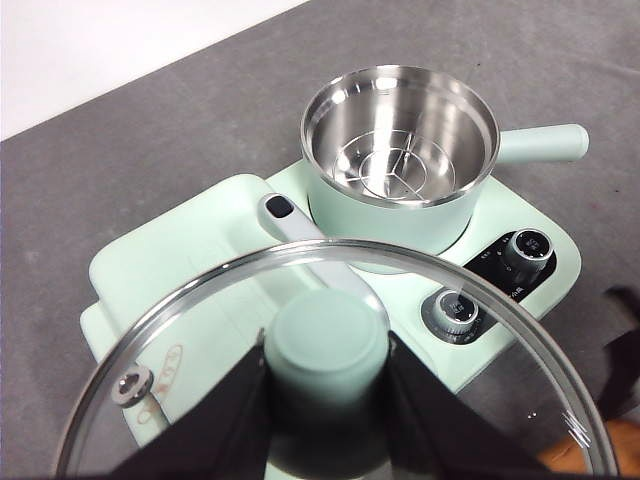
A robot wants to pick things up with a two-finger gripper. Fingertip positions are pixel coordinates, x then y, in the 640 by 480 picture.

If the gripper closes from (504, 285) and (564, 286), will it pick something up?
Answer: No

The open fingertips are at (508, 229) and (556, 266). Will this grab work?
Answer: Yes

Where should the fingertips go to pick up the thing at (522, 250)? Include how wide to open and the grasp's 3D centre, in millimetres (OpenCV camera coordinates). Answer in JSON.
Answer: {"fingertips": [[497, 233], [555, 275]], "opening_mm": 56, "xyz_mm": [167, 11, 383]}

